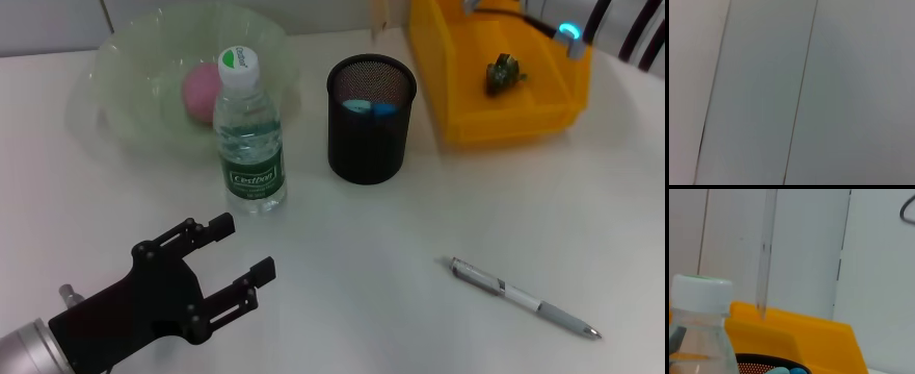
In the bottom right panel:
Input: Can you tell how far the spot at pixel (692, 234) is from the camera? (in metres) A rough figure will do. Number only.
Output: 0.56
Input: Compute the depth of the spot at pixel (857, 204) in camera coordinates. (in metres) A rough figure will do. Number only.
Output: 0.90
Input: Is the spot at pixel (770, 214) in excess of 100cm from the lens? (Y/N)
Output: N.
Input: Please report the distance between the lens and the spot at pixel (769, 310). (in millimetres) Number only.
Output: 607
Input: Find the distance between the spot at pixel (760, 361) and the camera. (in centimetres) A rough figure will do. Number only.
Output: 40
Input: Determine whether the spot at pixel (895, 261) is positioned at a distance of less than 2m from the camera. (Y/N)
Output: Y.
